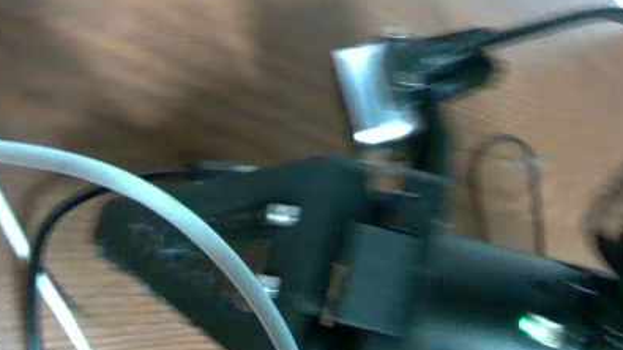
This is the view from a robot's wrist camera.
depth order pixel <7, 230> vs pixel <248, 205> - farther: pixel <7, 230>
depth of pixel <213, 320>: 5.4 inches
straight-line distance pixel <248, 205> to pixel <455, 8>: 14.4 inches
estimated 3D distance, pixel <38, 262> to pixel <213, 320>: 3.5 inches
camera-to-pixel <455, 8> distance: 17.7 inches
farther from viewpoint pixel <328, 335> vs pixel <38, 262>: pixel <38, 262>
